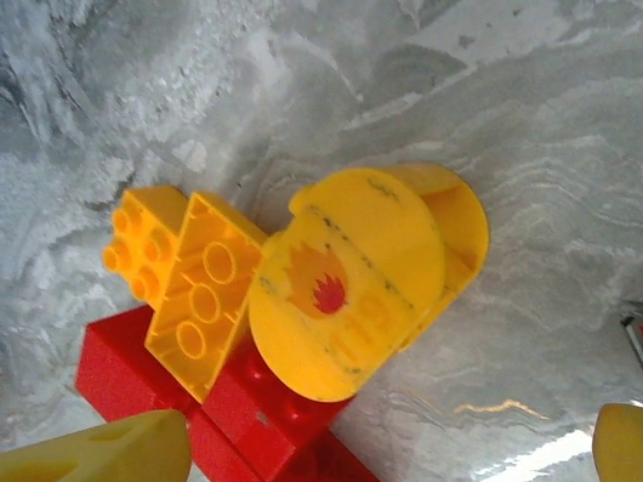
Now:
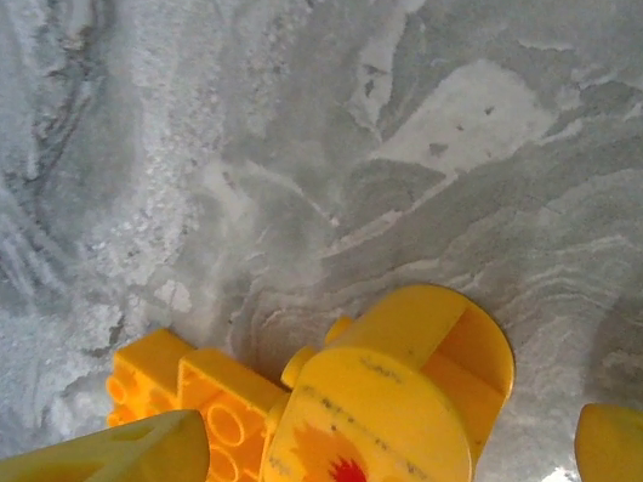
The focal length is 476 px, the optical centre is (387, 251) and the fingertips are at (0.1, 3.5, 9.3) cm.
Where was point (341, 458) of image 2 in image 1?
[327, 276]
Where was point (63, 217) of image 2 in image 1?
[100, 67]
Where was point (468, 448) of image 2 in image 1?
[443, 269]
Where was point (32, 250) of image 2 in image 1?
[58, 97]
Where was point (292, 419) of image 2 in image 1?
[291, 239]
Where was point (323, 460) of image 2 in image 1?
[310, 279]
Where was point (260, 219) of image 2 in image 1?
[292, 88]
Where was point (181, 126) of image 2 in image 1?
out of view
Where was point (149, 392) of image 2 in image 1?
[152, 231]
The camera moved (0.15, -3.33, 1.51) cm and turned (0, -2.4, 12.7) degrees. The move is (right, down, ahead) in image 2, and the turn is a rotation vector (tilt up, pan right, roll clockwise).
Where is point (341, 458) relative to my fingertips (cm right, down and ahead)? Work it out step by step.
In image 1: (327, 276)
Lens distortion: small
With the camera's turn undone = (327, 276) rotated by (0, 2.4, -12.7) degrees = (354, 286)
Shift in y = 286 - 458 = -172 px
Pixels from centre = 286 - 251 = 35 px
Depth = (focal length · move down - pixels from centre · move ahead) / shift = (476 · (-3.33) - 35 · 1.51) / (-172) = (-1585.08 - 52.85) / (-172) = -1637.93 / (-172) = 9.5 cm
Right of the camera = (x - centre x) · depth / focal length = (341 - 387) · 9.5 / 476 = -0.9 cm
Down from the camera = (y - centre y) · depth / focal length = (458 - 251) · 9.5 / 476 = 4.1 cm
From the fingertips = (right, down, depth) - fingertips = (-0.9, 4.1, 9.5) - (0.1, 3.5, 9.3) = (-1.0, 0.6, 0.2) cm
Is that point where the fingertips would close? yes
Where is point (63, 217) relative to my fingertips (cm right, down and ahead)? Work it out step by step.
In image 1: (100, 67)
Lens distortion: small
With the camera's turn undone = (100, 67) rotated by (0, 2.4, -12.7) degrees = (94, 135)
Shift in y = 135 - 217 = -82 px
Pixels from centre = 135 - 251 = -116 px
Depth = (focal length · move down - pixels from centre · move ahead) / shift = (476 · (-3.33) - (-116) · 1.51) / (-82) = (-1585.08 - (-175.16)) / (-82) = -1409.92 / (-82) = 17.2 cm
Right of the camera = (x - centre x) · depth / focal length = (63 - 387) · 17.2 / 476 = -11.7 cm
Down from the camera = (y - centre y) · depth / focal length = (217 - 251) · 17.2 / 476 = -1.2 cm
From the fingertips = (right, down, depth) - fingertips = (-11.7, -1.2, 17.2) - (0.1, 3.5, 9.3) = (-11.8, -4.7, 7.9) cm
Is that point where the fingertips would close? no
